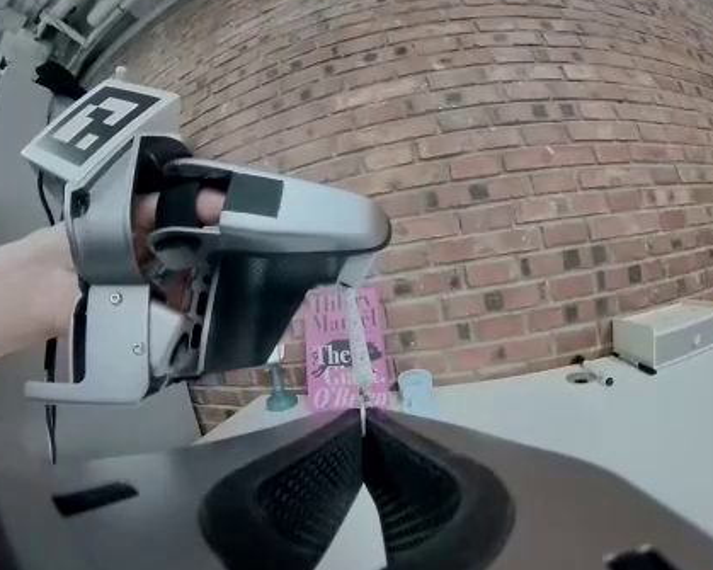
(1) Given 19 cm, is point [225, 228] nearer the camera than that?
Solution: Yes
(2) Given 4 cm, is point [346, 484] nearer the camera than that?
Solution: No
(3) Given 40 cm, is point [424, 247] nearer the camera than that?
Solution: No
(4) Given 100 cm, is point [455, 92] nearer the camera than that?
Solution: Yes
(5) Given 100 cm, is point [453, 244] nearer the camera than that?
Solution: Yes
